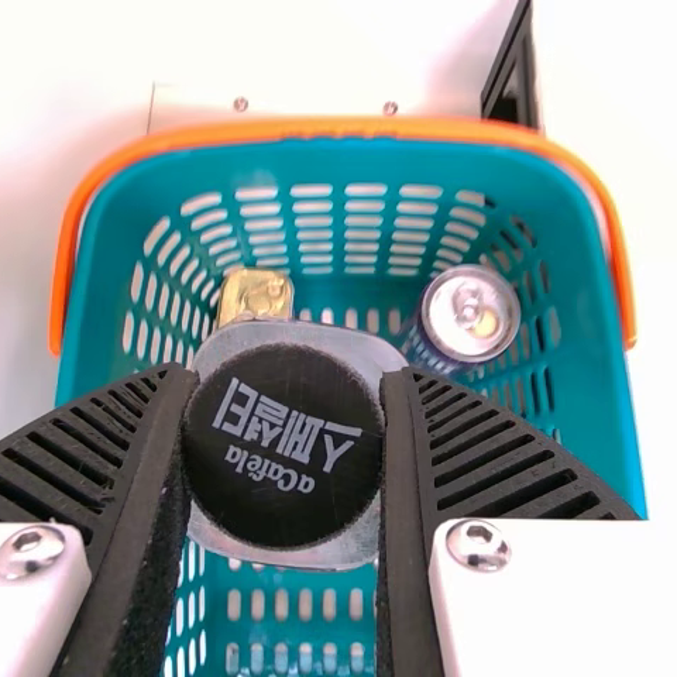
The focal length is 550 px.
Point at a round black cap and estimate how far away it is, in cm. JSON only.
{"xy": [282, 423], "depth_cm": 10.3}
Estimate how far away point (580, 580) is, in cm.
6.2
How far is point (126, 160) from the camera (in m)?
0.29
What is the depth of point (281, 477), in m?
0.10
